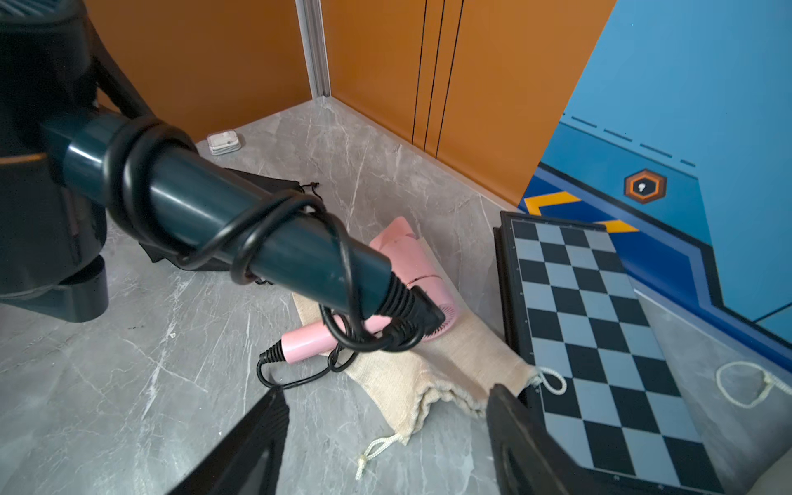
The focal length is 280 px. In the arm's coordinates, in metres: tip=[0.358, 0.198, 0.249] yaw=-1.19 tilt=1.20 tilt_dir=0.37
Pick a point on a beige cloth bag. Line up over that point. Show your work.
Beige cloth bag: pixel (463, 359)
Going straight down, the gripper lands at: (380, 470)
Error right in the image ≈ 0.094 m
Error up in the image ≈ 0.095 m
Image right, in the arm's axes = (cos(yaw), sin(yaw)) = (cos(-1.19), sin(-1.19)) = (0.372, -0.928)
Image up, in the arm's axes = (-sin(yaw), cos(yaw)) = (0.928, 0.372)
Move = error right × image right + error up × image up = 0.094 × (0.372, -0.928) + 0.095 × (0.928, 0.372) = (0.123, -0.052) m
Goal = tip + move = (0.358, 0.198) + (0.123, -0.052) = (0.481, 0.146) m
Distance to move = √(0.123² + (-0.052)²) = 0.134 m
Lined up before the move (within 0.02 m)? 0.134 ≥ 0.02, so no
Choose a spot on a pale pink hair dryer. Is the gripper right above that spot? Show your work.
Pale pink hair dryer: pixel (309, 341)
Going straight down, the gripper lands at: (380, 470)
Error right in the image ≈ -0.081 m
Error up in the image ≈ 0.101 m
Image right, in the arm's axes = (cos(yaw), sin(yaw)) = (cos(-1.19), sin(-1.19)) = (0.372, -0.928)
Image up, in the arm's axes = (-sin(yaw), cos(yaw)) = (0.928, 0.372)
Move = error right × image right + error up × image up = -0.081 × (0.372, -0.928) + 0.101 × (0.928, 0.372) = (0.064, 0.113) m
Goal = tip + move = (0.358, 0.198) + (0.064, 0.113) = (0.422, 0.311) m
Distance to move = √(0.064² + 0.113²) = 0.130 m
Lined up (within 0.02 m)? 0.130 ≥ 0.02, so no
